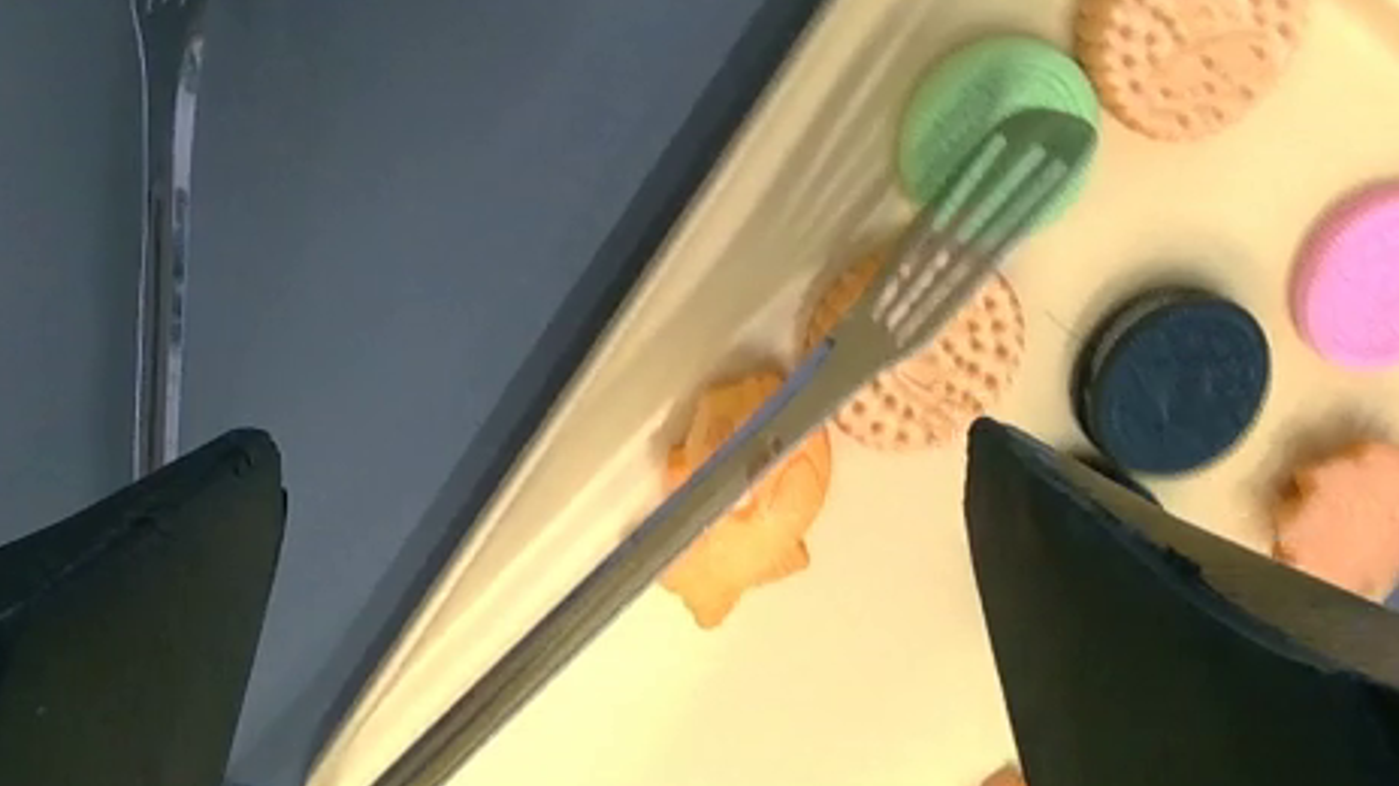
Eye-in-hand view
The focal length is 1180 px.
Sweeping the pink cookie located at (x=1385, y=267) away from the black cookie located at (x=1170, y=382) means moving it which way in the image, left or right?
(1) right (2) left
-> (1) right
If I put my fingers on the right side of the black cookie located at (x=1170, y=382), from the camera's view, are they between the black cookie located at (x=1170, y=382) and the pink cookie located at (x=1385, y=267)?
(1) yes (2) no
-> (1) yes
